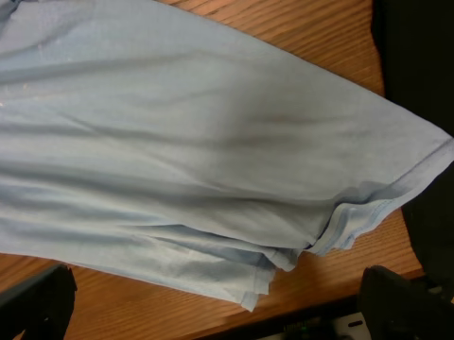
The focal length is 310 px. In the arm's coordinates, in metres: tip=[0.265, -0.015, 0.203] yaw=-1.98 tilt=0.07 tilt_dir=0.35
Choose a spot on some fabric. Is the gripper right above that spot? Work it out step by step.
Fabric: at (153, 154)
Going straight down, the gripper lands at: (228, 123)
Offset right in the picture ≈ -0.075 m
Offset up in the picture ≈ -0.034 m
Picture right, in the arm's axes = (cos(yaw), sin(yaw)) = (cos(-1.98), sin(-1.98)) = (-0.398, -0.917)
Picture up, in the arm's axes = (-sin(yaw), cos(yaw)) = (0.917, -0.398)
Move = offset right * picture right + offset up * picture up = -0.075 * (-0.398, -0.917) + (-0.034) * (0.917, -0.398) = (-0.001, 0.082) m
New position = tip + move = (0.265, -0.015) + (-0.001, 0.082) = (0.264, 0.067) m
Distance to move = sqrt((-0.001)^2 + 0.082^2) = 0.082 m
Lined up (within 0.02 m)? 0.082 >= 0.02, so no
